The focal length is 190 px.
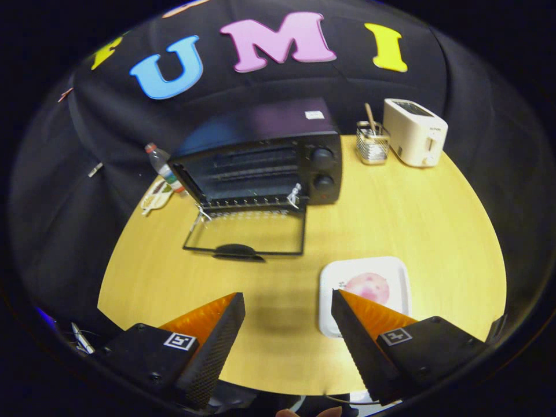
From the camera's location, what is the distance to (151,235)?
19.21 inches

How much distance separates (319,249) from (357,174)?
0.822ft

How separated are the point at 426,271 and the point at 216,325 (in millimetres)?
342

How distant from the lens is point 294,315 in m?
0.264

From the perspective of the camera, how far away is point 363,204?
378 millimetres

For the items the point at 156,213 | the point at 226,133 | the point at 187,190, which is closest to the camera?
the point at 226,133

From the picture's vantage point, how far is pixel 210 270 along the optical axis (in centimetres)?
36.3

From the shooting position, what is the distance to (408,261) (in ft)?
0.880

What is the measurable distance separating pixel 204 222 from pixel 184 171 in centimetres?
16.2

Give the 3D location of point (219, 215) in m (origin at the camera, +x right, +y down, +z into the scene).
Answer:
(-0.146, 0.018, 0.454)

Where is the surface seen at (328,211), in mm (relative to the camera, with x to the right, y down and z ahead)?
(105, 6, 389)

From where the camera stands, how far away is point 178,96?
543 mm

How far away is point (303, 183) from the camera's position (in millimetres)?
354

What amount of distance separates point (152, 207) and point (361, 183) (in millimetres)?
651

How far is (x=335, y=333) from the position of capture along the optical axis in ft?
0.729

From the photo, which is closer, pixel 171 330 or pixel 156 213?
pixel 171 330

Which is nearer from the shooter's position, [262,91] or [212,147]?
[212,147]
